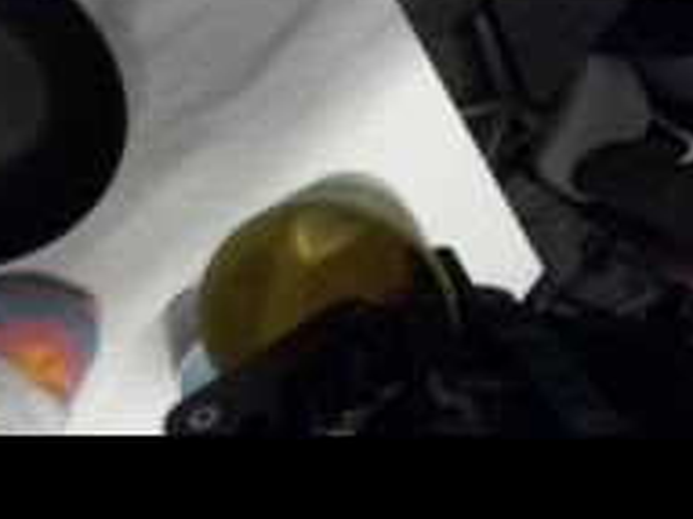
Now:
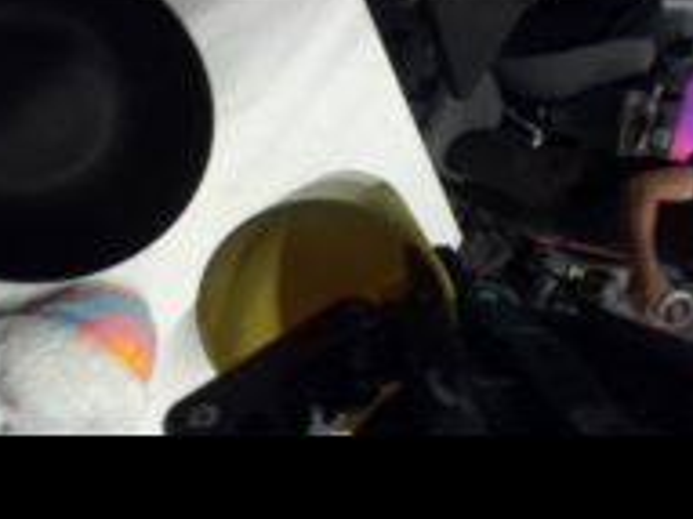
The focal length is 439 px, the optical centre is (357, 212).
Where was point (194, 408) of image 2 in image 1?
on the gripper
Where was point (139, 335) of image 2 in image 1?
[59, 345]
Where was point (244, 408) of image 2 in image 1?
on the gripper
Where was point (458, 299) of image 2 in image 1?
on the gripper
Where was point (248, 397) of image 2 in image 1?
on the gripper
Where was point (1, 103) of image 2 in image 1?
out of view
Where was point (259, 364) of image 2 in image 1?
on the gripper
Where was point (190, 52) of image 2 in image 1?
[92, 38]
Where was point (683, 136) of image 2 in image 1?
out of view
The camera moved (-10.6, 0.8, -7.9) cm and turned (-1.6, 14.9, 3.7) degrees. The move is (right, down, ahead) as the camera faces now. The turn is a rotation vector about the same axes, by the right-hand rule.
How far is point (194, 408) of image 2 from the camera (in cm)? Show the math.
In image 1: it moves with the camera, so can't triangulate
Estimated depth ≈ 8.2 cm
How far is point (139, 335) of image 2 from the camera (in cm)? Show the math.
In image 1: (59, 345)
Lens distortion: small
Corrected for the turn = (59, 345) rotated by (1.6, -14.9, -3.7) degrees = (-132, 392)
Disparity in x = -132 - 139 = -271 px
Pixels from centre = -132 - 357 = -489 px
Depth = (focal length · move right - pixels from centre · move ahead) / disparity = (439 · (-10.6) - (-489) · (-7.9)) / (-271) = (-4653.4 - 3863.1) / (-271) = -8516.5 / (-271) = 31.4 cm
